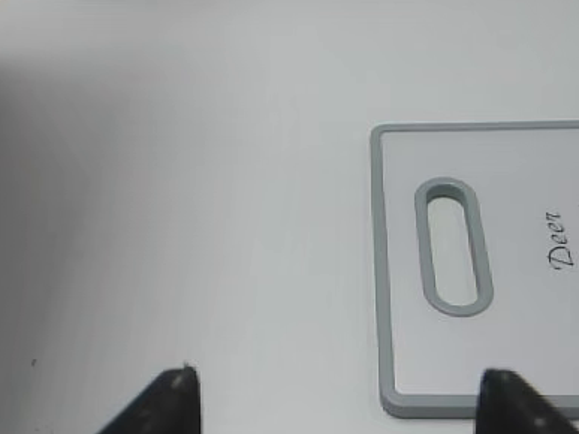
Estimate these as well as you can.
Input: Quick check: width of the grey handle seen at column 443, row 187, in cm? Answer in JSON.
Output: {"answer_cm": 4.1}
